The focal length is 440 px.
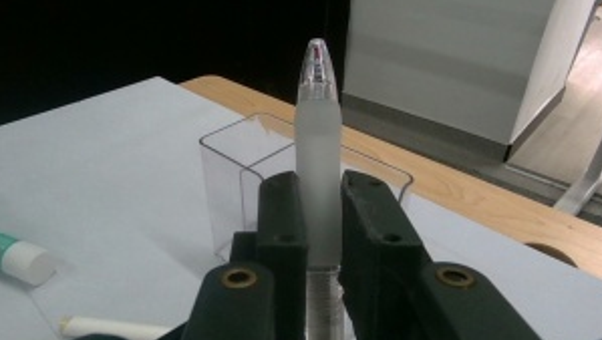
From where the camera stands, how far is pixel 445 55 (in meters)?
1.655

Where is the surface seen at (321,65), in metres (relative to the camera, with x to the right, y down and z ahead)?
(0.004, -0.023, 0.096)

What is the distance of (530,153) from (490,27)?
534 millimetres

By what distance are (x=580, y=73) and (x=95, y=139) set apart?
2.747 meters

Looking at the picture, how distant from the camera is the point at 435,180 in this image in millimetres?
469

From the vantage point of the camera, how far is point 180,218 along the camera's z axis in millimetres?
375

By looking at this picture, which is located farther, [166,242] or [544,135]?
[544,135]

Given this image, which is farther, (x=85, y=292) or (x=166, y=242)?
(x=166, y=242)

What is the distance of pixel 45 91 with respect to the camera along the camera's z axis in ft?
3.461

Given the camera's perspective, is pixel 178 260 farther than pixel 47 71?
No

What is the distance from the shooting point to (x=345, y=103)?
2.033m

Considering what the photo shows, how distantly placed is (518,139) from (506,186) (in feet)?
0.876

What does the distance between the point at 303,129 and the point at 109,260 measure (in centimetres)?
28.8

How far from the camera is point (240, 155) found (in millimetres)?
300

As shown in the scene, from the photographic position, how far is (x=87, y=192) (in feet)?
1.320

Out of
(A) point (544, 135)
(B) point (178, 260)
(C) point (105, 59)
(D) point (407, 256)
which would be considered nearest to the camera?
(D) point (407, 256)

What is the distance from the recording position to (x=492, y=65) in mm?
1573

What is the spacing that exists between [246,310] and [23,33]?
3.780ft

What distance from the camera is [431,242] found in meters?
0.355

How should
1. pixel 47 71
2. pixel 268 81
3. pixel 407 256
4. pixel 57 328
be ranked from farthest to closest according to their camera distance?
pixel 268 81, pixel 47 71, pixel 57 328, pixel 407 256

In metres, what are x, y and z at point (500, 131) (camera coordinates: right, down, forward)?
(0.735, -0.141, 1.657)

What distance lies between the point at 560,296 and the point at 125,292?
0.307m

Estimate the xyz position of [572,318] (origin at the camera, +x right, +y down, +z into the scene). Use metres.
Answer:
(0.182, 0.100, 0.297)
